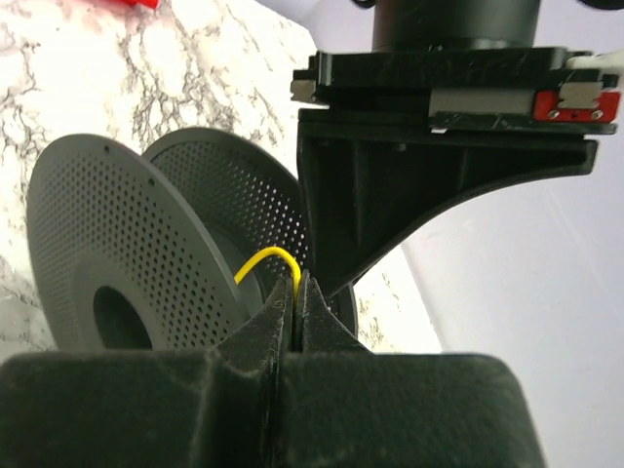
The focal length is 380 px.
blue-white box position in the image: No blue-white box in this image.
